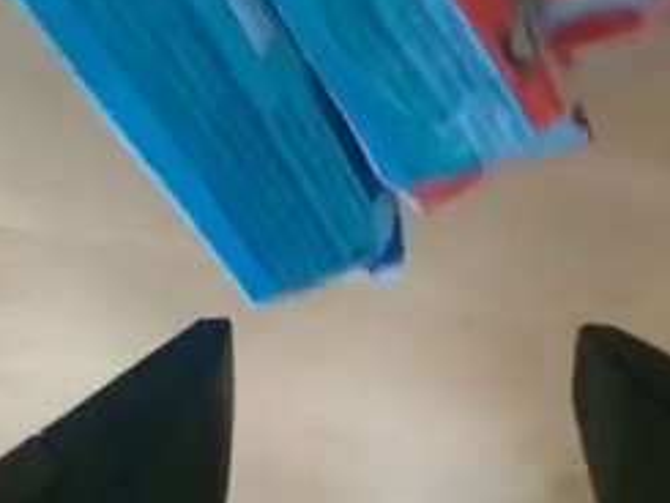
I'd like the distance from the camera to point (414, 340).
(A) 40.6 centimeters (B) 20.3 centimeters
B
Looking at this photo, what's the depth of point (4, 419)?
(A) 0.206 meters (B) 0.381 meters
A
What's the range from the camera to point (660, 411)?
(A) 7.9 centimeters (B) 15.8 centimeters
A
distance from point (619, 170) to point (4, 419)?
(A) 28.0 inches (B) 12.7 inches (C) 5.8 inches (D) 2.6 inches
C
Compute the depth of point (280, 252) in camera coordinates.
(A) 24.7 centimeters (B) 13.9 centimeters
B
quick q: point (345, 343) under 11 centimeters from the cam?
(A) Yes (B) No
B
